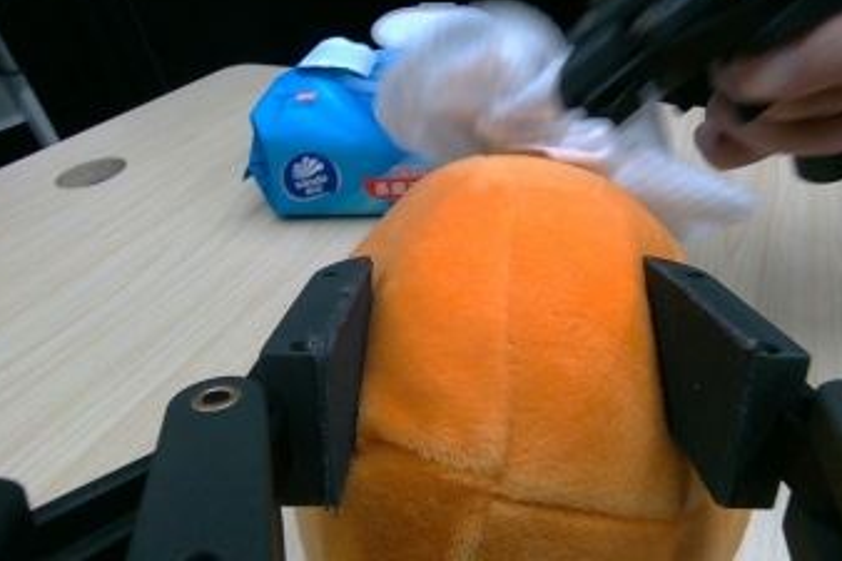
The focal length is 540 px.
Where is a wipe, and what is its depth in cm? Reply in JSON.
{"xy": [467, 103], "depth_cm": 14.7}
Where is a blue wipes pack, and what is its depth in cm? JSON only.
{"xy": [332, 168], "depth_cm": 31.0}
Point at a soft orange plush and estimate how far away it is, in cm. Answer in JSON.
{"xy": [519, 462], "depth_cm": 7.7}
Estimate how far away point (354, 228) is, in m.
0.328
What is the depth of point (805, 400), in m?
0.070
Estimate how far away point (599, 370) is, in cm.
8.3
